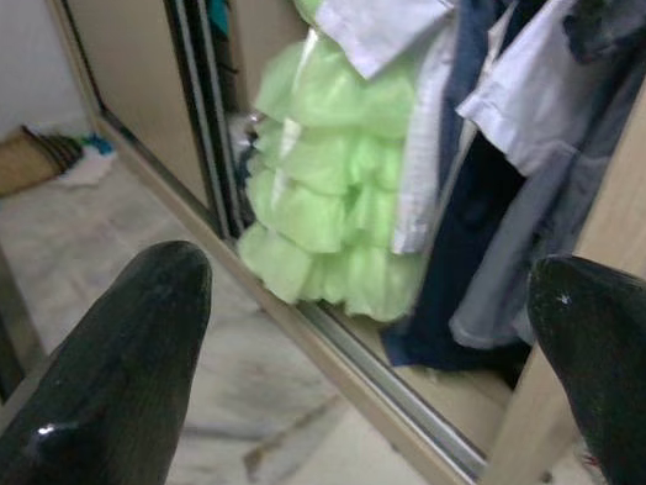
farther from camera: the frilly green dress located at <329, 209> or the sliding-door track located at <374, 369>?
A: the frilly green dress
B: the sliding-door track
-> B
Estimate the camera's range to the surface at <195, 151>.
A: 1.03 m
B: 0.70 m
C: 2.22 m
D: 1.51 m
-> A
What distance separates the surface at <472, 476> from the camera?
A: 0.37 m
B: 0.72 m
-> B
Say how far the frilly green dress located at <329, 209> is from the sliding-door track located at <374, 369>.
A: 0.33 m
B: 0.16 m
C: 0.07 m
-> A
What's the straight distance from the surface at <258, 201> over to the surface at <443, 79>?
A: 0.35 m
B: 0.68 m
C: 0.18 m
-> A
is the surface at <89, 321> nearer to camera compared to the surface at <470, 3>
A: No
B: Yes
-> B
how far away is the surface at <423, 221> from the camera in this shot
A: 1.50 m
B: 0.42 m
C: 0.64 m
D: 0.98 m
-> C
